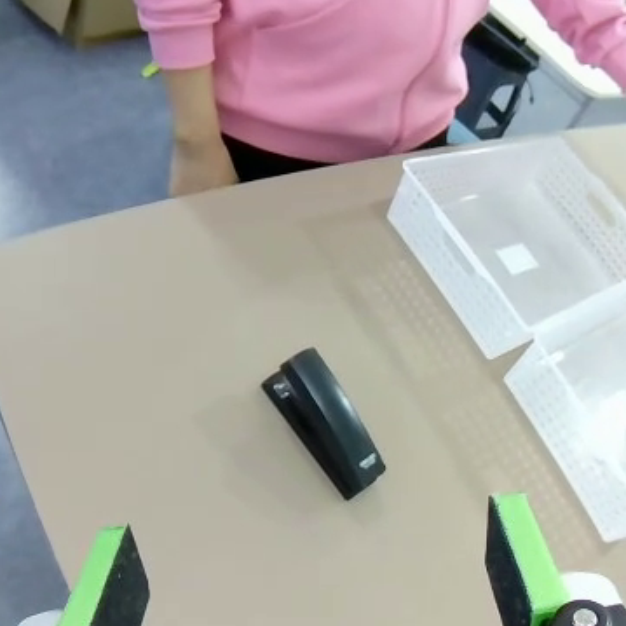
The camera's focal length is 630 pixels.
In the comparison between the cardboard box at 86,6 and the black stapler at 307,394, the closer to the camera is the black stapler.
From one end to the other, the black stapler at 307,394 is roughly 11.1 cm.
